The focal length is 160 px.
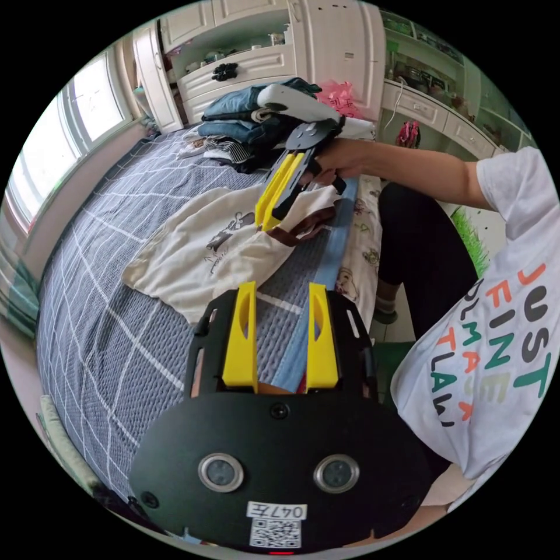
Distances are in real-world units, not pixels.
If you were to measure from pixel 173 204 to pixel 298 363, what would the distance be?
0.498 metres

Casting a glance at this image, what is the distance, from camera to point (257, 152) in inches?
13.96

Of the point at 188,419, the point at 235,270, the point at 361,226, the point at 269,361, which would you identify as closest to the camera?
the point at 188,419

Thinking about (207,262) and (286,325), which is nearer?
(286,325)

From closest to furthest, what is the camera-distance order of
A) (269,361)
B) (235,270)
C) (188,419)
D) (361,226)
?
(188,419) < (269,361) < (235,270) < (361,226)

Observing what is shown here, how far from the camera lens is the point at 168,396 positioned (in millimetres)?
169

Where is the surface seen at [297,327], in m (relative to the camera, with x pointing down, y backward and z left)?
(0.057, -0.209, -0.021)

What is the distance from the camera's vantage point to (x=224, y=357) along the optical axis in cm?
6.9

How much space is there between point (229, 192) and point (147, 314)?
0.978 feet

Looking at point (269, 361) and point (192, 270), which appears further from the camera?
point (192, 270)

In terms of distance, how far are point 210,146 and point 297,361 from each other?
2.149 ft

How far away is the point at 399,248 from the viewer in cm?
28.8

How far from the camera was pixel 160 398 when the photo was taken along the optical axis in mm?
167

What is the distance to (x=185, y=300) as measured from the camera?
238 mm

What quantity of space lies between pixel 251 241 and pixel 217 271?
7.3cm

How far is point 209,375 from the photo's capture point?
0.201ft

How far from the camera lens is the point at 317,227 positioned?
27.8 centimetres

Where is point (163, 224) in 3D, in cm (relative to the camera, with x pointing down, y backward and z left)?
(-14.5, -32.4, 29.0)

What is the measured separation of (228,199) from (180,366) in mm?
326

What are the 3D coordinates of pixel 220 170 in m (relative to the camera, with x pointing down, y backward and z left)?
(-0.363, -0.427, 0.195)

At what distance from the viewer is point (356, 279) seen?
0.250 meters

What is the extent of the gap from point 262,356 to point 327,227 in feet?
0.798

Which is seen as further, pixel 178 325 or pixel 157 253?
pixel 157 253
